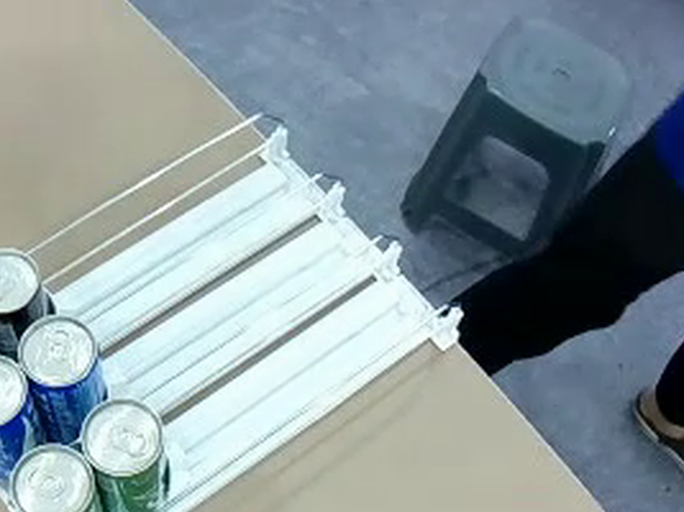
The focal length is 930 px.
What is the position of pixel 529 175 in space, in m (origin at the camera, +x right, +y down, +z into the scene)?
(0.414, -0.180, 2.005)

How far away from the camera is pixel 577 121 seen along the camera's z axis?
62.13 inches

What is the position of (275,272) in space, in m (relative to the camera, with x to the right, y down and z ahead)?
(-0.056, 0.014, 0.778)

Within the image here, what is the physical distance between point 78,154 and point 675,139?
0.636m

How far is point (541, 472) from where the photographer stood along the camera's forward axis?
0.727 metres

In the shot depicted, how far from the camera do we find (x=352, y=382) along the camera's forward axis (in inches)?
28.97

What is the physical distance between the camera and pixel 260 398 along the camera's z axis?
0.715m

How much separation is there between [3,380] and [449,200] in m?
1.418

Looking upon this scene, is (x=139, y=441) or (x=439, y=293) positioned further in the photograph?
(x=439, y=293)

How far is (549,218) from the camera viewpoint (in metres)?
1.718

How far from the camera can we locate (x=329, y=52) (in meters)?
2.140

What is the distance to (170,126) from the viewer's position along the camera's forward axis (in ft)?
2.783

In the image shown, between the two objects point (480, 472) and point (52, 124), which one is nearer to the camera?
point (480, 472)

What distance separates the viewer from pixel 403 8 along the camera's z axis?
2.251m

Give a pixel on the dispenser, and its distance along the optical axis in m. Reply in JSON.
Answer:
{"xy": [249, 311], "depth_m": 0.756}

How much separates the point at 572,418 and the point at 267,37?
1101 mm

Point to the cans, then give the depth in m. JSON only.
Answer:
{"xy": [37, 403], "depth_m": 0.572}

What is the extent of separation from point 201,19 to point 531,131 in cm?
92.0

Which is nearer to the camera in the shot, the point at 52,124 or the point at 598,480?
the point at 52,124
